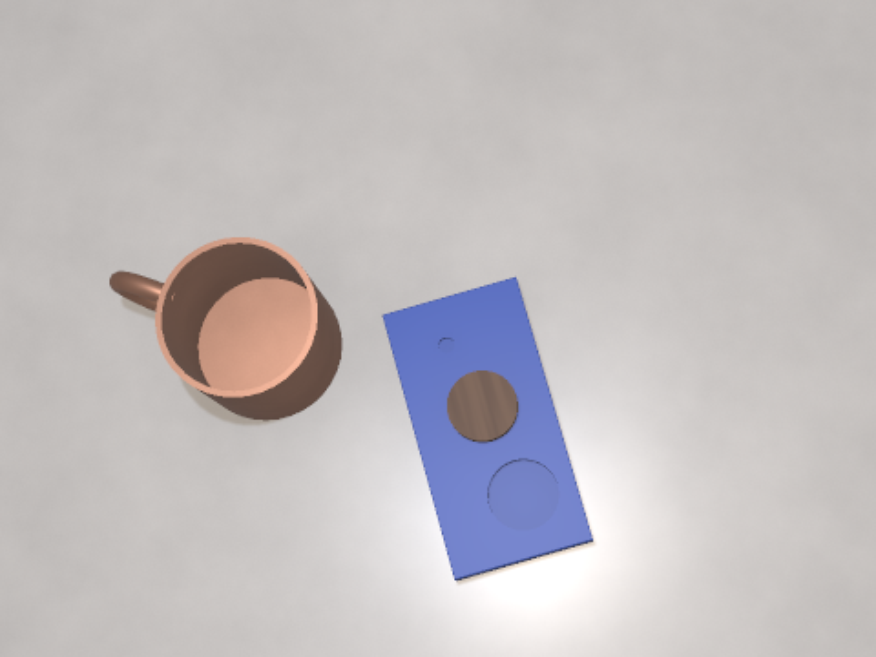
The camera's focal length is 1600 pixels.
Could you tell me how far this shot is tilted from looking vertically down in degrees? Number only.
12

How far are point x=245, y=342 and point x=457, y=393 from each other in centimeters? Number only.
11.9

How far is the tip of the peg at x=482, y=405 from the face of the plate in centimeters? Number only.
0.7

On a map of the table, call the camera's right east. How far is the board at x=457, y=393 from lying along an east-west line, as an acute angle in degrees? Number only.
75

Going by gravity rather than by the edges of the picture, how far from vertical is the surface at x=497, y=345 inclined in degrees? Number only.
90

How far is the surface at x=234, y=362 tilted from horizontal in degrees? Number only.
0

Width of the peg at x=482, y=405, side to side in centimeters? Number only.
3.6

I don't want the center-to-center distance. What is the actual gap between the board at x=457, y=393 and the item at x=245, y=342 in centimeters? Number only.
2.4

